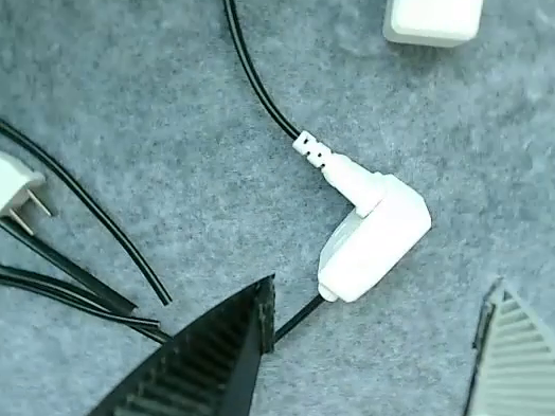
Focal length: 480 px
**Estimate the camera's range to the white angled two-prong plug located at 375,239. Report lengths in metres. Format: JSON**
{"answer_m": 0.179}

**How far is the white outlet socket located at 436,6 from where the picture was taken? Report lengths in metres. Format: JSON**
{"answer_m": 0.156}

**What's the z-distance of the spot at pixel 69,24 from the camera? Report lengths in metres. Format: JSON**
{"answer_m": 0.192}

**Depth of the spot at pixel 542,47 from the viewer? Report lengths in metres. Format: JSON**
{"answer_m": 0.179}

